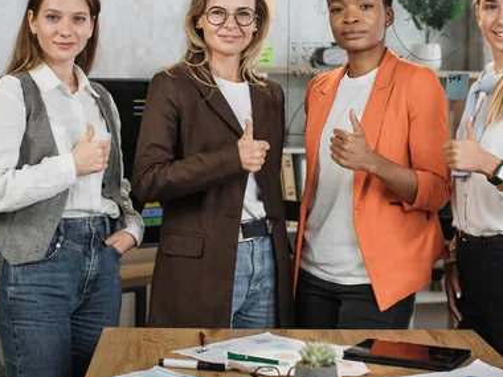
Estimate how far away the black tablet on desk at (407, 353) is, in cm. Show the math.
Opposite edges: (347, 348), (465, 361)
Real size across the view ≈ 24.2 cm
Apparent size = √((465 − 347)² + (361 − 348)²) = 119 px
Focal length ≈ 930 px
Depth = focal length × real size ÷ apparent size = 930 × 24.2 ÷ 119 = 189.1 cm
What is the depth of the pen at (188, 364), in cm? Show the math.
Opposite edges: (158, 361), (226, 367)
Real size across the view ≈ 13.4 cm
Apparent size = √((226 − 158)² + (367 − 361)²) = 68 px
Depth = focal length × real size ÷ apparent size = 930 × 13.4 ÷ 68 = 183.3 cm
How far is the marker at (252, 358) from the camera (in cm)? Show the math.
Opposite edges: (227, 355), (279, 363)
Real size across the view ≈ 10.4 cm
Apparent size = √((279 − 227)² + (363 − 355)²) = 53 px
Depth = focal length × real size ÷ apparent size = 930 × 10.4 ÷ 53 = 182.5 cm
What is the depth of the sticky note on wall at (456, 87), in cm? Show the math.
Opposite edges: (457, 73), (457, 101)
Real size across the view ≈ 10.6 cm
Apparent size = 101 − 73 = 28 px
Depth = focal length × real size ÷ apparent size = 930 × 10.6 ÷ 28 = 352.1 cm
